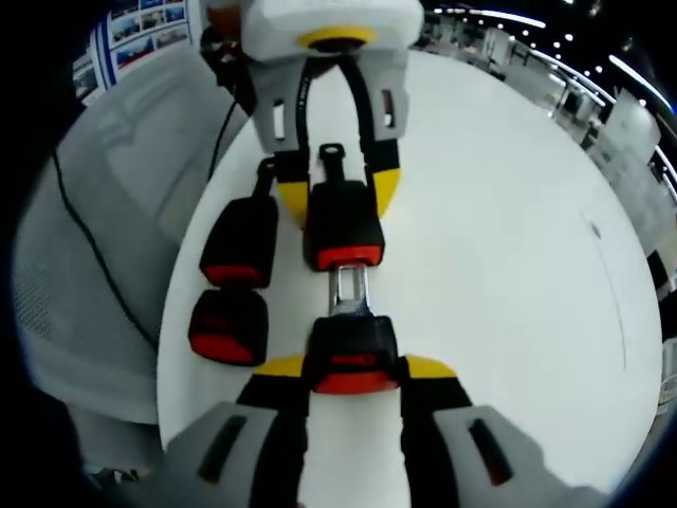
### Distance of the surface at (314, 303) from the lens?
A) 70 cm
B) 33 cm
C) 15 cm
C)

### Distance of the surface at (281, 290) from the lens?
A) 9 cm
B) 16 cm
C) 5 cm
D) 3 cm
B)

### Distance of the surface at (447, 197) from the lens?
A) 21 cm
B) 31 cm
A)

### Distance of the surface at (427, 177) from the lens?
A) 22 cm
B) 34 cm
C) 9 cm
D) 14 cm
A)

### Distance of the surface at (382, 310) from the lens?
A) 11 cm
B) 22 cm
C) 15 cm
C)

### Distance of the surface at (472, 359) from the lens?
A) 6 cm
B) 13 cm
B)

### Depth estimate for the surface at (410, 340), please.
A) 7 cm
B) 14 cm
B)

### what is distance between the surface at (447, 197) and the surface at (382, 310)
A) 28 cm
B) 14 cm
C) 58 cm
B)

